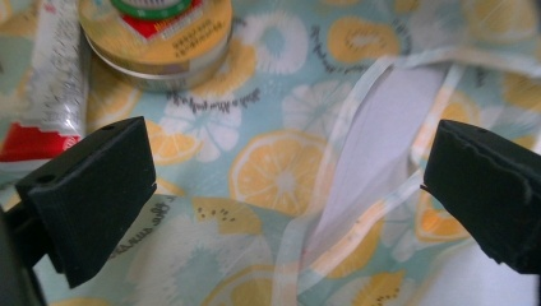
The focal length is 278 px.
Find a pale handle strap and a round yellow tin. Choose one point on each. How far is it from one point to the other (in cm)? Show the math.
Pale handle strap: pixel (341, 135), depth ≈ 14.3 cm
Round yellow tin: pixel (159, 38), depth ≈ 12.5 cm
Offset across the image ≈ 9.7 cm
Depth offset = 14.3 - 12.5 = 1.8 cm
Total distance = √(offset across the image² + depth offset²) = √(9.7² + 1.8²) = 9.9 cm
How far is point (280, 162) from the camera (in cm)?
13.6
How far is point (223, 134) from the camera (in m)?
0.137
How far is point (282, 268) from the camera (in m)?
0.090
